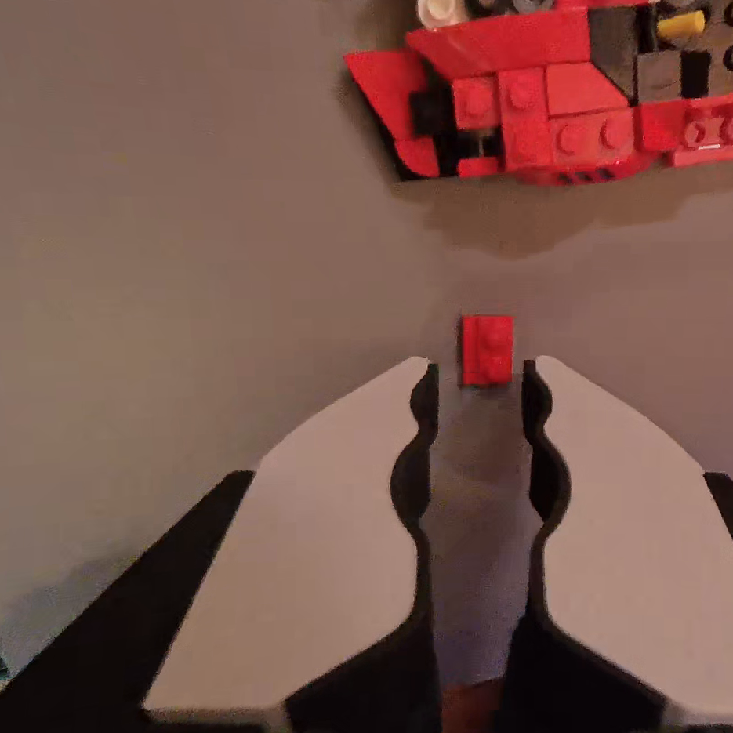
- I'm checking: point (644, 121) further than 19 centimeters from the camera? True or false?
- False.
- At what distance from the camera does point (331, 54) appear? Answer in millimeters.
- 136 millimeters.
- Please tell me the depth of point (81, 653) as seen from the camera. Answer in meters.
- 0.074 meters.
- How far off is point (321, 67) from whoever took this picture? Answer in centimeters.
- 13.7 centimeters.
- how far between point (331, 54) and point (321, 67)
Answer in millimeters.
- 3 millimeters.
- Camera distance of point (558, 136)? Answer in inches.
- 4.4 inches.
